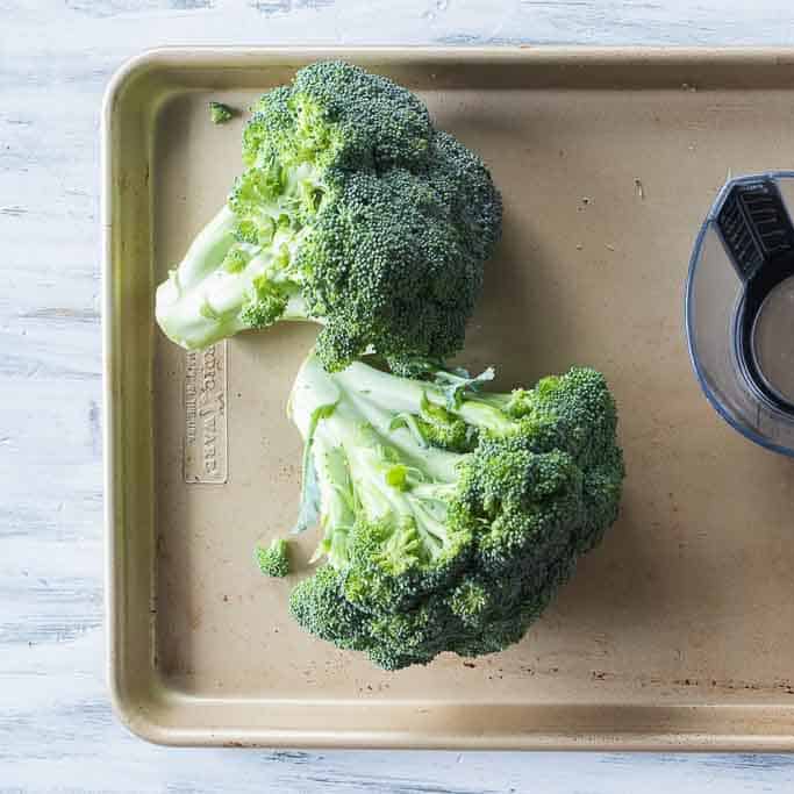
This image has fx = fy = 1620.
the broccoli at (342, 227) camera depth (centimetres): 65.4
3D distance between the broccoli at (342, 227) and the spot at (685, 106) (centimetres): 17.5
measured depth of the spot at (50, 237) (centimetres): 75.5
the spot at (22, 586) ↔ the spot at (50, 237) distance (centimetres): 16.5
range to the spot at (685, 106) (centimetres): 73.2
